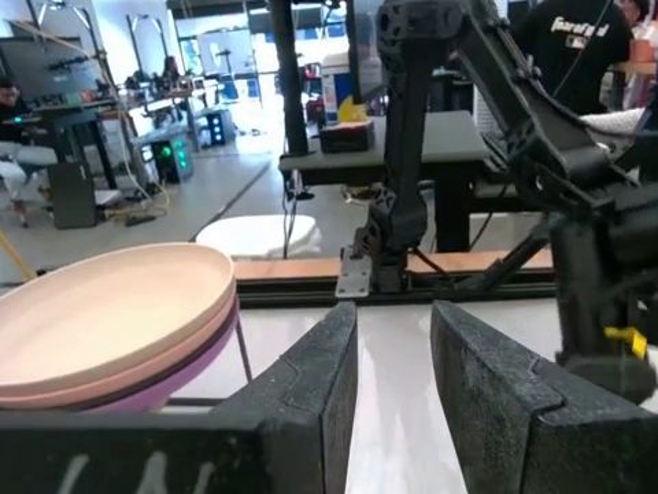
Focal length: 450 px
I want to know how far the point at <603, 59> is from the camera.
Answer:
2.255 m.
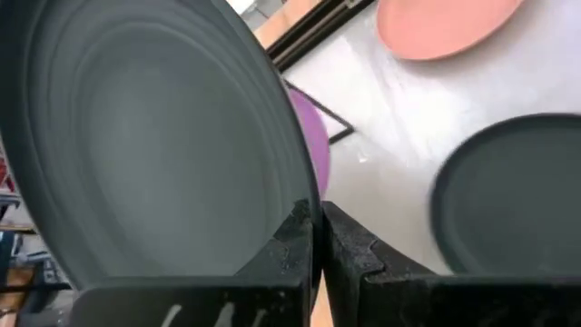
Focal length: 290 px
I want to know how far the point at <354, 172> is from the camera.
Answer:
0.418 m.
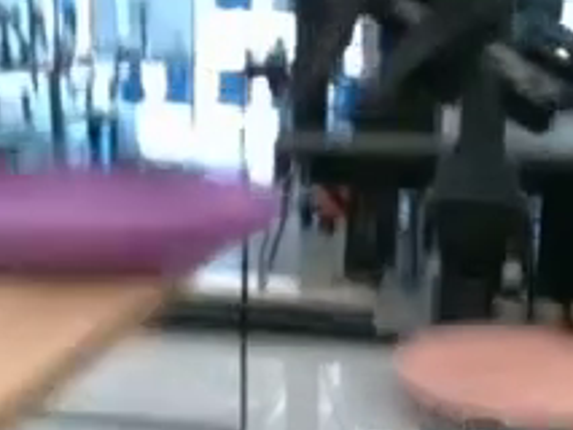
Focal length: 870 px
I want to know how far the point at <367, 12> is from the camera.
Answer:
0.427 m.
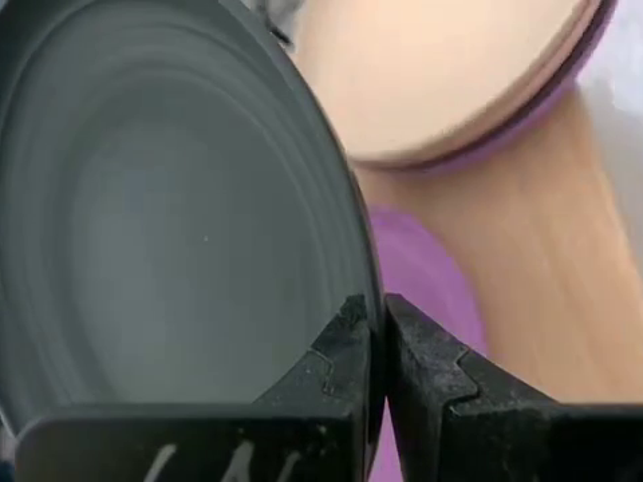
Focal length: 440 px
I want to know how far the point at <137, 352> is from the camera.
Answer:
0.167 m.
